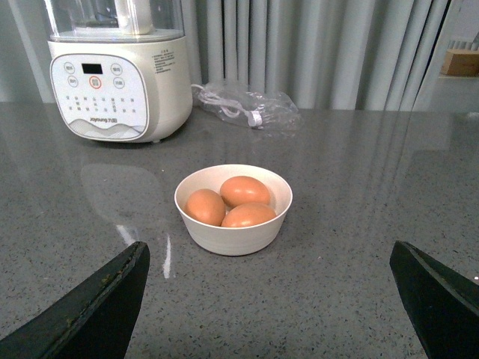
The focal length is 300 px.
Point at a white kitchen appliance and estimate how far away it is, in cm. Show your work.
Location: (120, 75)
Edge pixels: (50, 74), (187, 64)
Size in the image = sqrt((187 - 50)^2 + (74 - 64)^2) = 137 px
Actual size ≈ 21.2 cm
Depth = focal length * actual size / size in the image = 300 * 21.2 / 137 = 46.4 cm
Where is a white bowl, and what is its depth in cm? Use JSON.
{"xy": [217, 239], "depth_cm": 26.6}
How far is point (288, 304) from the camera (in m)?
0.24
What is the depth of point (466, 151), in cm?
50.3
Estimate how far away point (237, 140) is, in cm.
53.7
